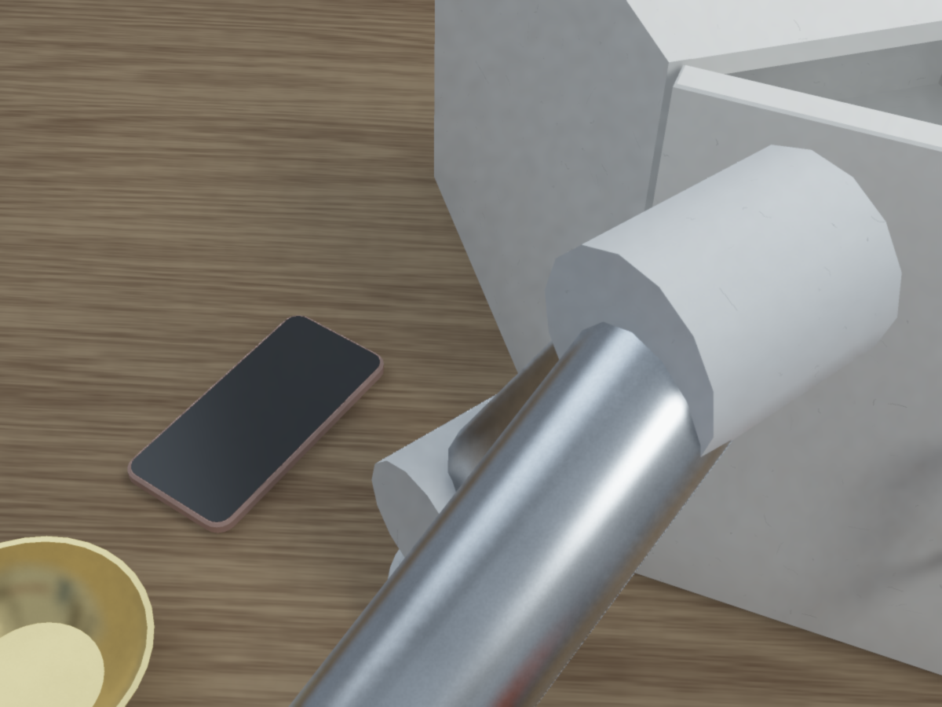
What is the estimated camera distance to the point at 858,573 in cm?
58.1

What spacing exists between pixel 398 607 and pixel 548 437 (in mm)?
58

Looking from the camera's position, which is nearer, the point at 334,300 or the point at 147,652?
the point at 147,652

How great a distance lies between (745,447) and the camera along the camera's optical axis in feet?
1.808

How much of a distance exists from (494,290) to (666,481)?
436 mm

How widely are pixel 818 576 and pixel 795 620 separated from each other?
1.60 inches

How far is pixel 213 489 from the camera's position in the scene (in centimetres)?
66.8

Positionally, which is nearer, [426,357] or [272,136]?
[426,357]

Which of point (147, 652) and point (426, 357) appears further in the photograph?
point (426, 357)

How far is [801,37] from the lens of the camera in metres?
0.460

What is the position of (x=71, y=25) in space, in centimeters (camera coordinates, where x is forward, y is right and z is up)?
(97.4, -30.7, 25.2)

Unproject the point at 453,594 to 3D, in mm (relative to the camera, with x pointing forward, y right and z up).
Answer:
(318, -4, -60)

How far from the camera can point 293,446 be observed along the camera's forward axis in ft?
2.262

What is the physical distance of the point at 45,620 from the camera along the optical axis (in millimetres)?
617

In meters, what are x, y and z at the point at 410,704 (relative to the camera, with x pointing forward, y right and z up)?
(0.310, -0.015, -0.086)

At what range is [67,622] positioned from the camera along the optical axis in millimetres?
616

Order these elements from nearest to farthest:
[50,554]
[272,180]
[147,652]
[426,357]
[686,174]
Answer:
[686,174] < [147,652] < [50,554] < [426,357] < [272,180]

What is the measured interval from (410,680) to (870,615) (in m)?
0.355

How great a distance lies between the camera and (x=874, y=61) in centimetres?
90.2

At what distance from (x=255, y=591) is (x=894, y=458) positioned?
0.314 meters

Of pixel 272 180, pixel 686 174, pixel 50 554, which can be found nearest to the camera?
pixel 686 174

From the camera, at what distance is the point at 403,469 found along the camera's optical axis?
20.34 inches

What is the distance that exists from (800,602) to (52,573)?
363 mm
